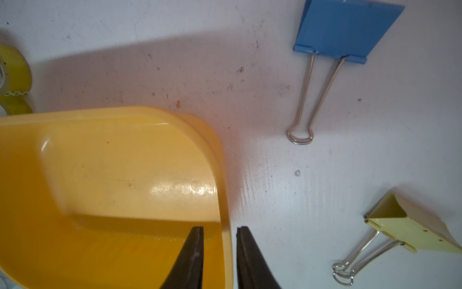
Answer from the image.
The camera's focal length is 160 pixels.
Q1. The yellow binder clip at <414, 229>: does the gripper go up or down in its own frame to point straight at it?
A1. down

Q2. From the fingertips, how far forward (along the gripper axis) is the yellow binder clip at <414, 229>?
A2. 0.025 m

